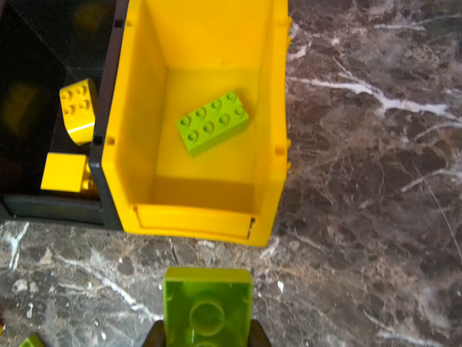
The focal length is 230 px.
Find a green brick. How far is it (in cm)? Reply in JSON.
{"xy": [220, 119], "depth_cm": 21.0}
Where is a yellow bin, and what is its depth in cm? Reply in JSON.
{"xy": [204, 43], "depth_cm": 21.1}
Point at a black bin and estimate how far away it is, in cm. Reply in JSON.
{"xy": [54, 35], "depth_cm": 22.4}
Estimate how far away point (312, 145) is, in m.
0.222
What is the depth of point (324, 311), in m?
0.197
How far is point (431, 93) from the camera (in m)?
0.218
